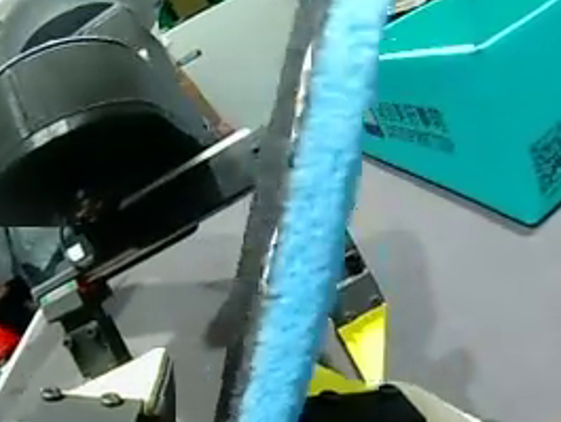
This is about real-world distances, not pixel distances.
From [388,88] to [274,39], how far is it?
218.7cm

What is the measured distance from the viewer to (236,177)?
6.36 inches

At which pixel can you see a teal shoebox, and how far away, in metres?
(517, 83), 0.264 metres

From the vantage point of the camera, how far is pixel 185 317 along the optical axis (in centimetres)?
47.2

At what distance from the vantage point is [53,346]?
1.903 ft

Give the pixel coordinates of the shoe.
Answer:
(310, 189)

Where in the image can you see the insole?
[284,253]

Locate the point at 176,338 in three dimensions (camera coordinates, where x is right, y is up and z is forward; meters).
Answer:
(-0.104, -0.131, 0.440)

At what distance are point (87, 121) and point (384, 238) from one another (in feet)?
1.135

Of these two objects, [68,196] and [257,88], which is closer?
[68,196]

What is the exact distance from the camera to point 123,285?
26.22 inches

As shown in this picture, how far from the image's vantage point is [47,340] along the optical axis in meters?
0.618

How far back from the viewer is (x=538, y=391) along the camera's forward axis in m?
0.192

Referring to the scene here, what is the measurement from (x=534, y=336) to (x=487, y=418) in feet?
0.190

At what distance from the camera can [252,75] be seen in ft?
8.052

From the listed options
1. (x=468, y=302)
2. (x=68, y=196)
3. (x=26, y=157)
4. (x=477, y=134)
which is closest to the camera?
(x=26, y=157)

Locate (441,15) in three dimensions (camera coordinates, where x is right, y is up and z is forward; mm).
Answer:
(255, 291, 613)

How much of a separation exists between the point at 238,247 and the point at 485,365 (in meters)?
0.386

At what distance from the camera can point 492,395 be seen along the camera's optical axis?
0.208 metres

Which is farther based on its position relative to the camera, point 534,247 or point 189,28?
point 189,28
